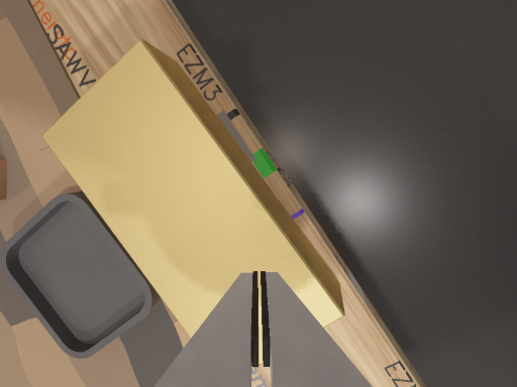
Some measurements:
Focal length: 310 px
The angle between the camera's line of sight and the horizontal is 77 deg.
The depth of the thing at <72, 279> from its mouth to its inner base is 8 mm.
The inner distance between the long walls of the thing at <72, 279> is 63 mm.
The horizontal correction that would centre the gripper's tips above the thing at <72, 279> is 115 mm.
